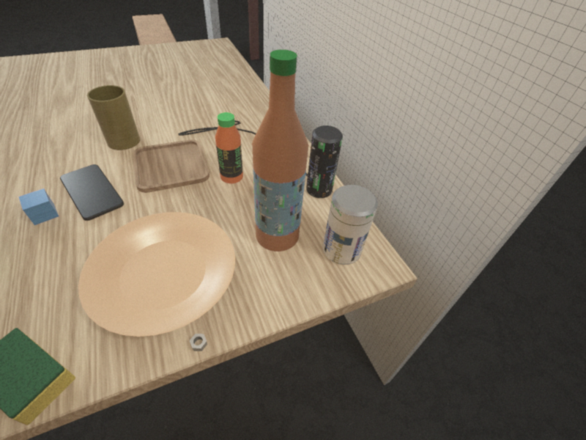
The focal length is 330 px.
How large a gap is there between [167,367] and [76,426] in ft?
2.681

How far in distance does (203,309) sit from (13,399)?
213 mm

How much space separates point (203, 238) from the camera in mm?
551

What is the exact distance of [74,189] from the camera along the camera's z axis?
616mm

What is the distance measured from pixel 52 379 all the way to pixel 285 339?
864mm

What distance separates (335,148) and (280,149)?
0.178m

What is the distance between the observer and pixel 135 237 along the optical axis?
542mm

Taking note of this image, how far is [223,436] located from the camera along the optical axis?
0.957 metres

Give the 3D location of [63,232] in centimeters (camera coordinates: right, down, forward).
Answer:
(-38.6, 2.2, 55.6)

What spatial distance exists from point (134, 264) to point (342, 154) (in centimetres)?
63.2

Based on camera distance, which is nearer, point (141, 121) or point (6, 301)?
point (6, 301)

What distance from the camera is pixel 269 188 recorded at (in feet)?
1.492

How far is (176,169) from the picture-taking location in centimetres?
68.0

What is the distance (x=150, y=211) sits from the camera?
600 millimetres

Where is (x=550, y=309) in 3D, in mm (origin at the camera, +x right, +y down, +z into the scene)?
(1016, 354, 1305)

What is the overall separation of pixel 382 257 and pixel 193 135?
511 millimetres

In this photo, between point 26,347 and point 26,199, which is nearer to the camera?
point 26,347

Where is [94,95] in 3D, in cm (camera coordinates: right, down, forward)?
(-40.3, -25.3, 67.4)

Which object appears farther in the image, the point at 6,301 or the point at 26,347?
the point at 6,301

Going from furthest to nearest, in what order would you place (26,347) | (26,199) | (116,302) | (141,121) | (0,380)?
1. (141,121)
2. (26,199)
3. (116,302)
4. (26,347)
5. (0,380)

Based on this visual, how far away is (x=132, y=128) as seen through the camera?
707 mm

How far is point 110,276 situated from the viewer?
494mm

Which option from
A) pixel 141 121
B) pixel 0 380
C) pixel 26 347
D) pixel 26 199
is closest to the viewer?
pixel 0 380
